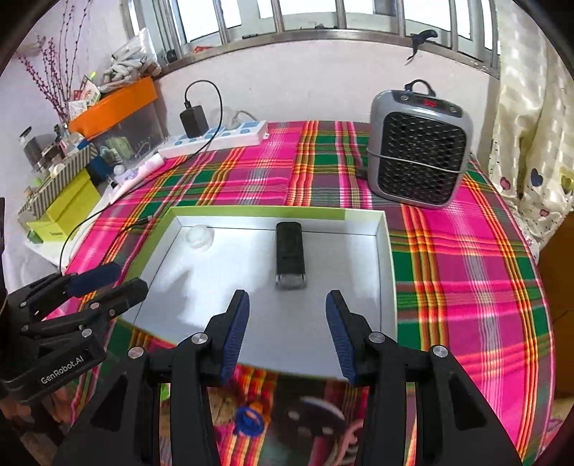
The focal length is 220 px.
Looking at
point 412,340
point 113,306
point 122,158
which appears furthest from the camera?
point 122,158

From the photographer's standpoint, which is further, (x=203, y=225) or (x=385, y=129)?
(x=203, y=225)

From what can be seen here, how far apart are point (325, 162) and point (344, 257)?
178mm

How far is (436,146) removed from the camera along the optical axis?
16.6cm

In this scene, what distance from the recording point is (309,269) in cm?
20.1

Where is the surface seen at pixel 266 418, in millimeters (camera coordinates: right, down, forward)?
(-14, 131, 123)

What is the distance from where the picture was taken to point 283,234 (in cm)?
20.6

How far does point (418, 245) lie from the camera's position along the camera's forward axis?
20.0 cm

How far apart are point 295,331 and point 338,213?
113mm

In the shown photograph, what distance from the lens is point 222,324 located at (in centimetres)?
8.7

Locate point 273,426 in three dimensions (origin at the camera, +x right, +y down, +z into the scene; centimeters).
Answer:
(-0.9, 13.6, 12.0)

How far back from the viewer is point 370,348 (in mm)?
71

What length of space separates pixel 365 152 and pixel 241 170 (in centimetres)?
20.4

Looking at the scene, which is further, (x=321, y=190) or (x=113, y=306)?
(x=321, y=190)

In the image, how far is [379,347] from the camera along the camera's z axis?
0.228 ft

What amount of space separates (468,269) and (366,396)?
165 millimetres

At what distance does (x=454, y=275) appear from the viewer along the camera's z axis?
173 millimetres
